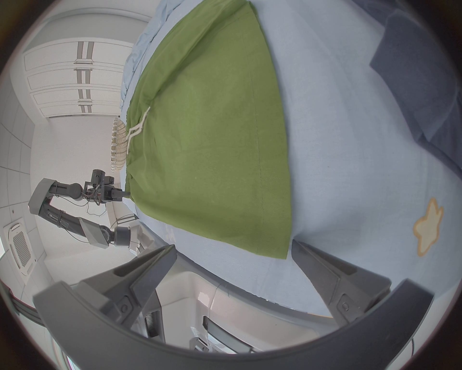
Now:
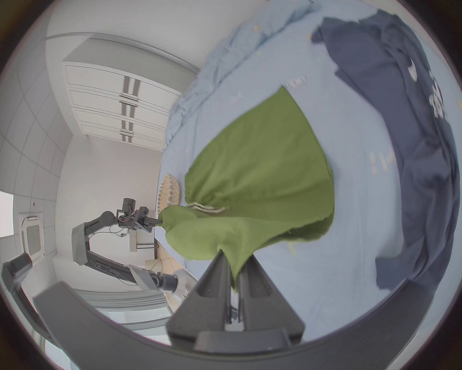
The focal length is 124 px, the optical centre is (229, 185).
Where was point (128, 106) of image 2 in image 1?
[83, 72]
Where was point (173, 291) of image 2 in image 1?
[128, 245]
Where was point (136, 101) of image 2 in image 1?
[91, 64]
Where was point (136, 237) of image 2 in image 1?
[114, 212]
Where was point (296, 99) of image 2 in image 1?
out of view
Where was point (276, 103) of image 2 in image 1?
[206, 0]
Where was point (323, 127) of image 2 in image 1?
out of view
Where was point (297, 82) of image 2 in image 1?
out of view
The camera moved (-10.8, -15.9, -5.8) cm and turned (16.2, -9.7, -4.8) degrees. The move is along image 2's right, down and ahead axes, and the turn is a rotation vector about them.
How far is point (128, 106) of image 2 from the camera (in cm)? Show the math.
Same point in image 1: (83, 72)
Lens distortion: too large to triangulate
Depth: about 111.2 cm
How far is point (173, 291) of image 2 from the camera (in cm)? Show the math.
Same point in image 1: (128, 245)
Lens distortion: too large to triangulate
Depth: about 41.6 cm
